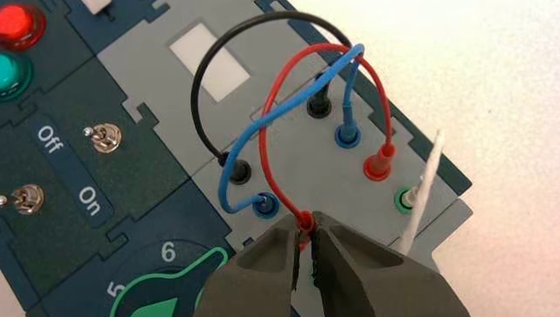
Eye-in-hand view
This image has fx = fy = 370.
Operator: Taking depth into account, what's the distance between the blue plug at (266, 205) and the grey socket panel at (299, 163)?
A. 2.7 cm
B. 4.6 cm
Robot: A. 2.7 cm
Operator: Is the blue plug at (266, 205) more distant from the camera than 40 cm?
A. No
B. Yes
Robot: A. No
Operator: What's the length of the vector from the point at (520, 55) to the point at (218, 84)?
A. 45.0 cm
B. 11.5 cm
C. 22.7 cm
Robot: C. 22.7 cm
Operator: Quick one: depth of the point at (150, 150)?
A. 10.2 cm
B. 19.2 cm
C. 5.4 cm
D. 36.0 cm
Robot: B. 19.2 cm
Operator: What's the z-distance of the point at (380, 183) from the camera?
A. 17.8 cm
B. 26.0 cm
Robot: A. 17.8 cm
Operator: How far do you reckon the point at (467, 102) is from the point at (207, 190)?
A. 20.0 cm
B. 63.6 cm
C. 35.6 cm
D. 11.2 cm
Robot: A. 20.0 cm
